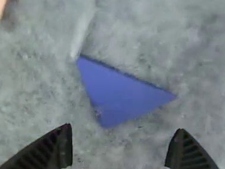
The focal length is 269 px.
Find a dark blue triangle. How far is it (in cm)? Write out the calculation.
Position in the image: (124, 96)
Edge pixels: (105, 127), (127, 74)
Apparent size = sqrt((127 - 105)**2 + (127 - 74)**2) = 57 px
Physical size ~ 3.5 cm
Distance = focal length * physical size / apparent size = 269 * 3.5 / 57 = 16.5 cm
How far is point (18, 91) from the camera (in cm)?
15.1
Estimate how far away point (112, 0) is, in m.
0.144
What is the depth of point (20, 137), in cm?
16.1
